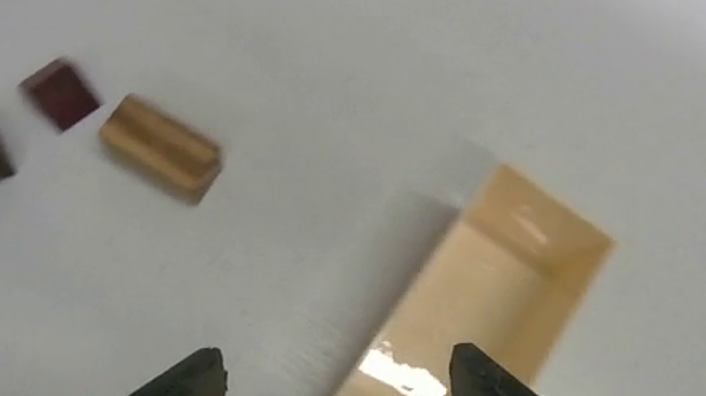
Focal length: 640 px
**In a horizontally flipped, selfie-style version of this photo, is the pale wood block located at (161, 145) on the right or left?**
right

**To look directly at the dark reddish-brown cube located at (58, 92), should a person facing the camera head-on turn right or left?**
right

